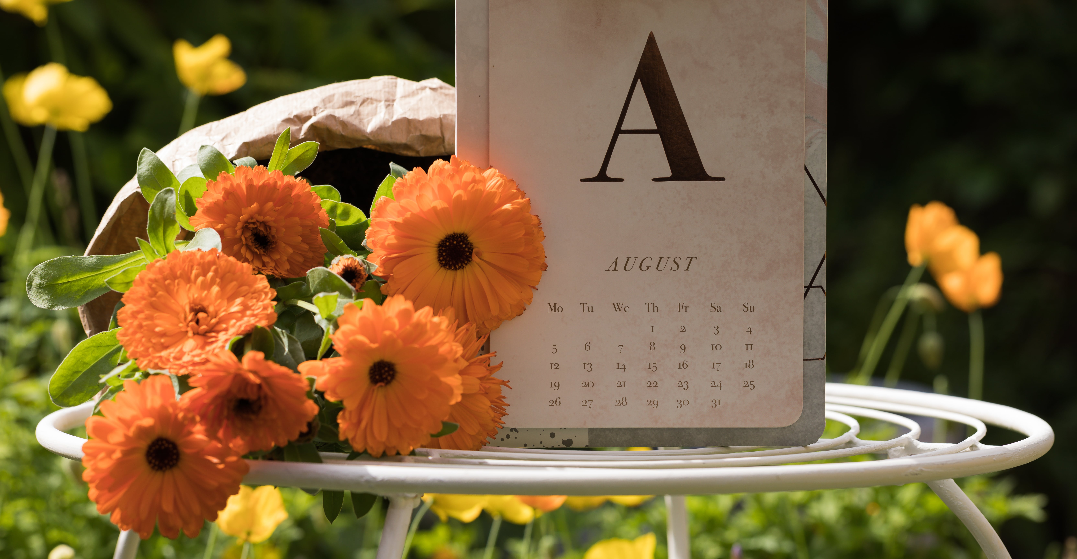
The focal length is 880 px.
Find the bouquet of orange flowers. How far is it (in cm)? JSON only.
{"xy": [290, 328], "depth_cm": 33.5}
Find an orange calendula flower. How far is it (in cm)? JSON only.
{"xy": [459, 242], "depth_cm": 33.3}
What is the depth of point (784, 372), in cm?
37.1
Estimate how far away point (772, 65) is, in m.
0.371
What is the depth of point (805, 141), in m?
0.374
